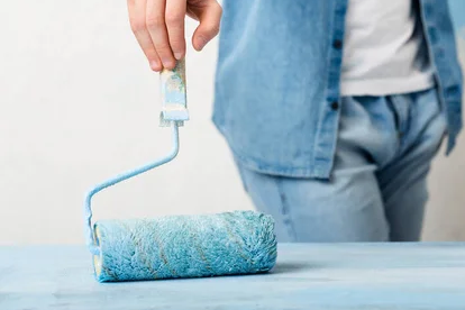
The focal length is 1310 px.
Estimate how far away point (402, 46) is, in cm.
193.4
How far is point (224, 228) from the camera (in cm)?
141.6
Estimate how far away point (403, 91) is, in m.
1.912
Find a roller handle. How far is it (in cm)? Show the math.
Location: (167, 118)
Opposite edges: (87, 242), (183, 57)
Size in pixels = sqrt((183 - 87)**2 + (242 - 57)**2) = 208 px
Real size ~ 23.0 cm
Depth = focal length * real size / size in pixels = 1310 * 23.0 / 208 = 144.9 cm
